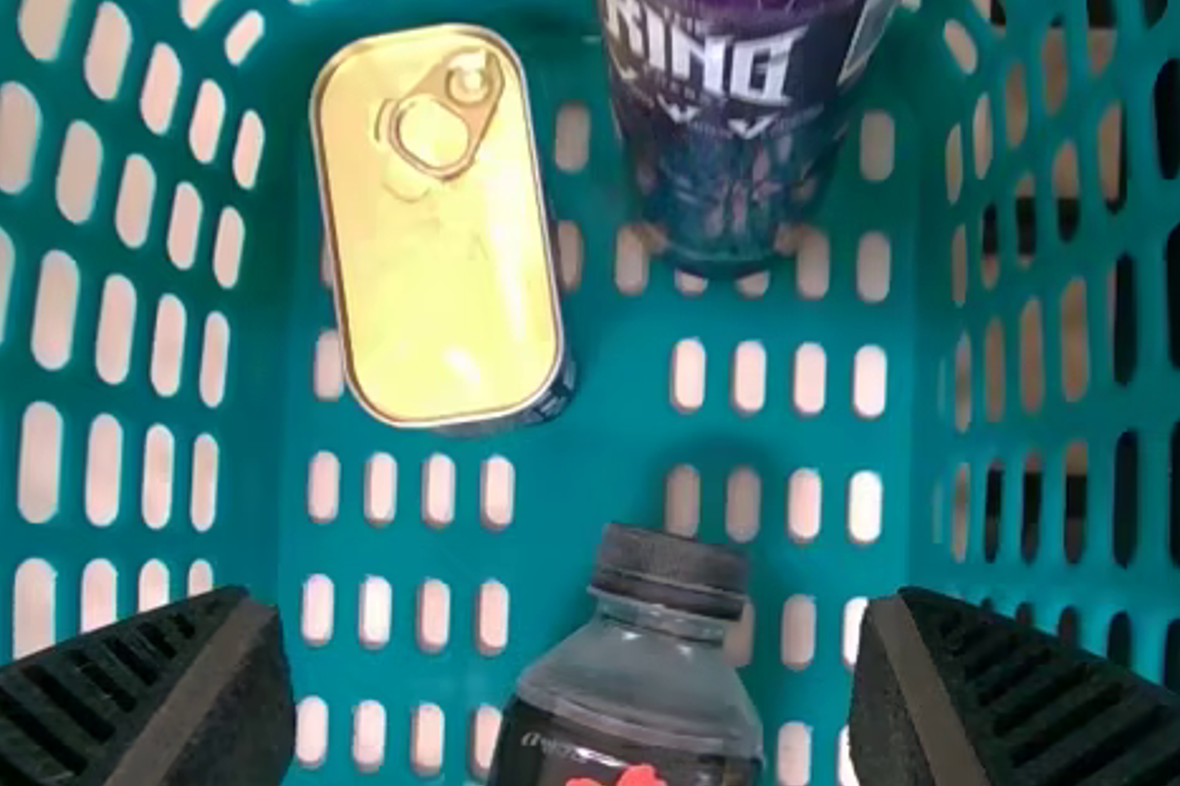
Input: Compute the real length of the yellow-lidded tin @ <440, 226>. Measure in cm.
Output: Roughly 10.2 cm.
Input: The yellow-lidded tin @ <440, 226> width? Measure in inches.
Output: 2.2 in or so.
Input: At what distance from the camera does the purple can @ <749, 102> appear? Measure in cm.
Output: The depth is 17.5 cm.
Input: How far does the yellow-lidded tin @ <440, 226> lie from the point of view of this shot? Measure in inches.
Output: The depth is 9.7 in.
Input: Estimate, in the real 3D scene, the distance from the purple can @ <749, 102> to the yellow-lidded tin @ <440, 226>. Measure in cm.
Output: I get 10.1 cm.
